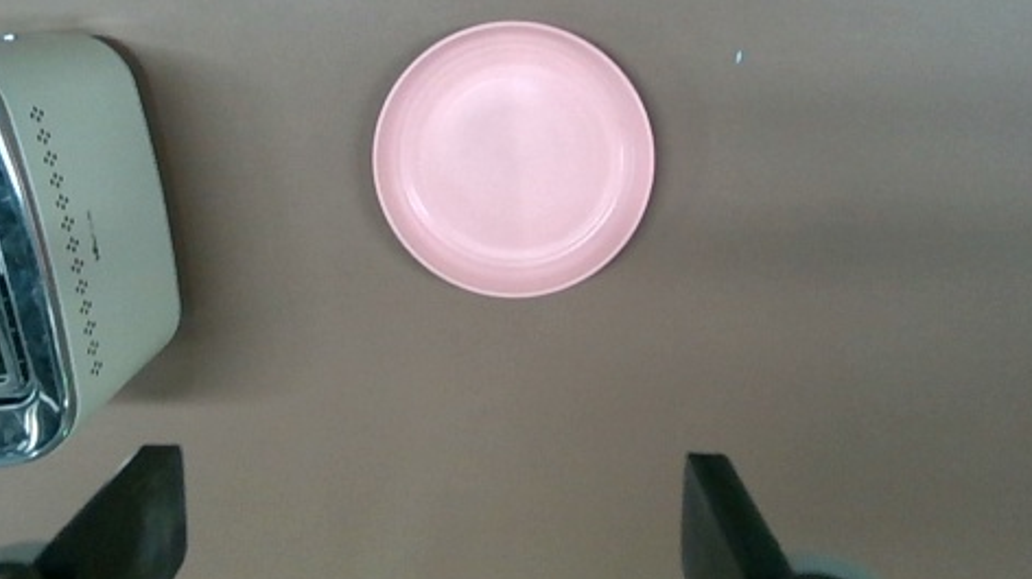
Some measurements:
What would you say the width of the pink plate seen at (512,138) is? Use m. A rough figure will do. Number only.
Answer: 0.20
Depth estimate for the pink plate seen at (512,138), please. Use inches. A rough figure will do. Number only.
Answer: 24
